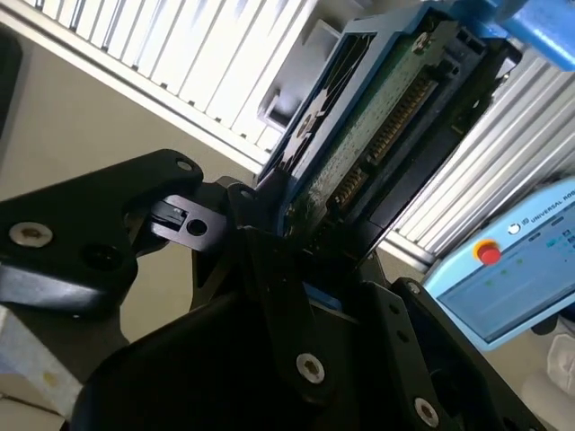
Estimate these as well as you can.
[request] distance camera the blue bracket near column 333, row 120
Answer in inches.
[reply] Its depth is about 5.2 inches.
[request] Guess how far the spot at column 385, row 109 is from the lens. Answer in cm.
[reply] 10.6 centimetres, roughly.
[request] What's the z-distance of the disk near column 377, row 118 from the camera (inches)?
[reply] That's 4.3 inches.
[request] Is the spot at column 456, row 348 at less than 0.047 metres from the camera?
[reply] No.
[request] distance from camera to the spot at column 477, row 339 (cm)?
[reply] 62.0 centimetres.
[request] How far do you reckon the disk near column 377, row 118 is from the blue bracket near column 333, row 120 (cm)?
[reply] Around 2.7 centimetres, point to point.
